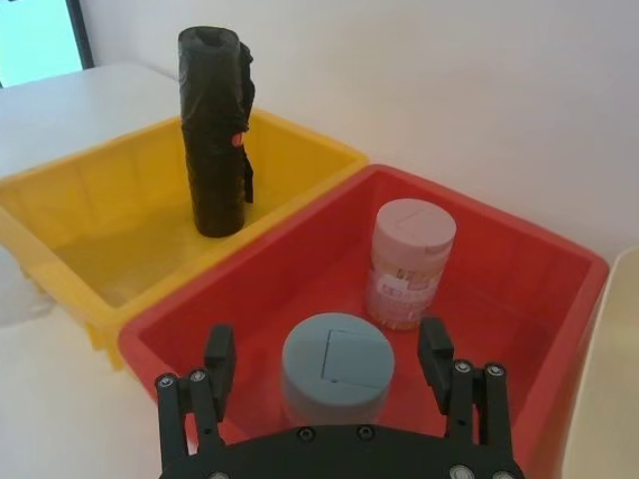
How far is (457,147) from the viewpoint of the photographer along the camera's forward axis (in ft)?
1.344

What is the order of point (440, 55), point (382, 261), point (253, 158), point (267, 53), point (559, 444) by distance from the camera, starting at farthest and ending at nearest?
1. point (267, 53)
2. point (253, 158)
3. point (440, 55)
4. point (382, 261)
5. point (559, 444)

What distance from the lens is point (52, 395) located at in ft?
0.841

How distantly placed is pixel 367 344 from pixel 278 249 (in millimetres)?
104

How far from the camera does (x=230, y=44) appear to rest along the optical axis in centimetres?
28.4

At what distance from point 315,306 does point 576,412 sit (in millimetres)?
179

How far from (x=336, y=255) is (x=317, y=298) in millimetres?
41

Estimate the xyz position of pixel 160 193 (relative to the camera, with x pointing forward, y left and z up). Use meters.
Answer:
(0.409, 0.149, 0.044)

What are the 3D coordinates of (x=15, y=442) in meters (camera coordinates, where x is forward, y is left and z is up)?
(0.234, 0.166, -0.111)

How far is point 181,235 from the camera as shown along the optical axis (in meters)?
0.380

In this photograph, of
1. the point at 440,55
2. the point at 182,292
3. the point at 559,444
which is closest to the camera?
the point at 559,444

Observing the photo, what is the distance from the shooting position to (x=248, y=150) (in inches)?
17.09

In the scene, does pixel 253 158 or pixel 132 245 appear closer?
pixel 132 245

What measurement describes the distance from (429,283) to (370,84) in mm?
244

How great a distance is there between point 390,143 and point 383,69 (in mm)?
74

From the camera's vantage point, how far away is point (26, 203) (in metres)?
0.316

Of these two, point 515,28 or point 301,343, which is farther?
point 515,28

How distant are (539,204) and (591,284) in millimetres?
142

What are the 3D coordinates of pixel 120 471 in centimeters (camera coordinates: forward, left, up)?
(22.6, 10.4, -12.2)

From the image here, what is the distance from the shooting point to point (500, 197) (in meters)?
0.405

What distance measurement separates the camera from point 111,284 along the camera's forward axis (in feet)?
1.080

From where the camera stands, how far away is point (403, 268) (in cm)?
27.0

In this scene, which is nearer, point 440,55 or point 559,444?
point 559,444
